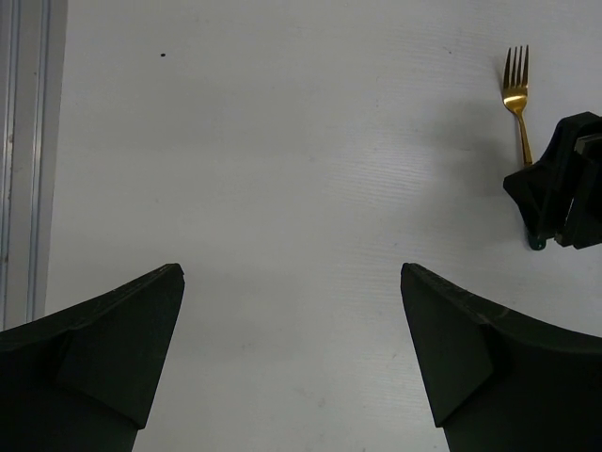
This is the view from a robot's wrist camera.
(1) Give me the depth of the surface at (5, 237). Use millimetres.
Solution: ~371 millimetres
(2) In this picture, how far from the camera is the surface at (31, 212)? Use millimetres.
Solution: ~370 millimetres
(3) If you measured straight from the surface at (121, 133) to the surface at (134, 36) with a ruler, what would you get? Use millimetres.
Solution: ~93 millimetres
(4) How far is the surface at (583, 431) from where the picture was taken? Use millimetres.
Solution: ~58 millimetres
(5) The surface at (292, 307) closer than 700 millimetres to the lens?
Solution: yes
(6) Q: distance between the surface at (583, 431) and the surface at (5, 237)? Use millimetres.
Solution: ~470 millimetres
(7) Find the depth of the surface at (121, 133). Use millimetres.
Solution: ~352 millimetres
(8) Check: the surface at (41, 427) nearer than 150 millimetres to camera?
Solution: yes
